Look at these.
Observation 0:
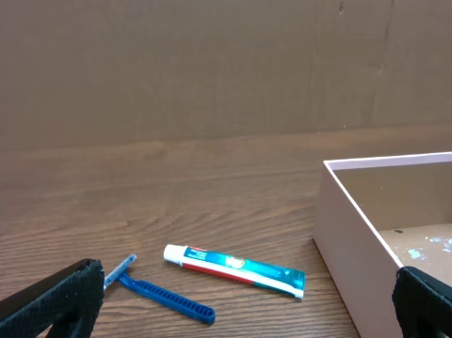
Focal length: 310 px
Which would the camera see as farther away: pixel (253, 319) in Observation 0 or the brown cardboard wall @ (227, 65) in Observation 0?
the brown cardboard wall @ (227, 65) in Observation 0
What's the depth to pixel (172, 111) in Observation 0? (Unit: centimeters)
58.3 centimetres
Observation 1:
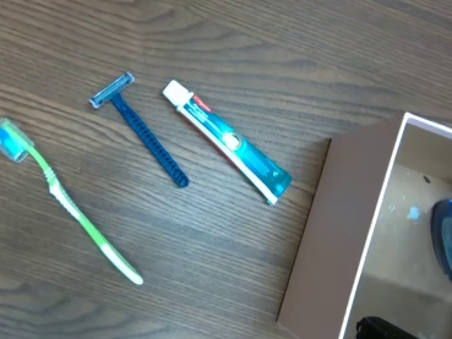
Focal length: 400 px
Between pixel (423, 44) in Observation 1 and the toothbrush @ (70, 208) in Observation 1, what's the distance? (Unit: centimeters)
38.5 centimetres
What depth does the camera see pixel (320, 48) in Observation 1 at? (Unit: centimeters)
41.5 centimetres
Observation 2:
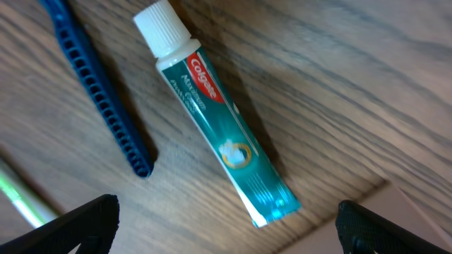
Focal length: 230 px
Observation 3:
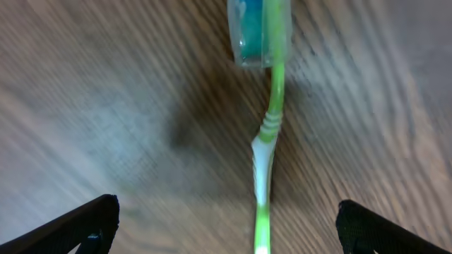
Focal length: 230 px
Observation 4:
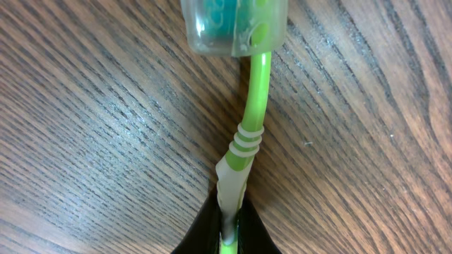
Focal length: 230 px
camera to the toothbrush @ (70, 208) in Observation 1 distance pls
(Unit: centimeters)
32.6 centimetres
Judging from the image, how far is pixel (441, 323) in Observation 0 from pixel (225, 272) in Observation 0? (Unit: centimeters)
24.4 centimetres
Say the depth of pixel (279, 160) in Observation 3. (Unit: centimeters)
12.2 centimetres
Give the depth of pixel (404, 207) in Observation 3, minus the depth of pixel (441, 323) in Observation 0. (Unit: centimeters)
6.0 centimetres
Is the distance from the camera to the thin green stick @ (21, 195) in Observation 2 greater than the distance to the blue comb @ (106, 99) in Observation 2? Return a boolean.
true
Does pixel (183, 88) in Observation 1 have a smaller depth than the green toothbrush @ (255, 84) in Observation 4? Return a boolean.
false
